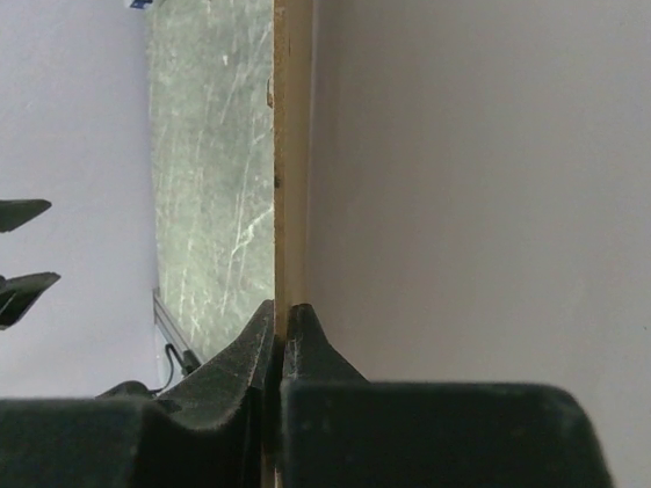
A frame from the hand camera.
(1) Point x=92, y=211 — depth?
Solution: About 83.8 centimetres.
(2) Am I right that point x=195, y=186 is closer to the camera than point x=259, y=15, or not?
Solution: No.
(3) camera to point x=331, y=364 longer than camera to point x=109, y=403?
Solution: Yes.
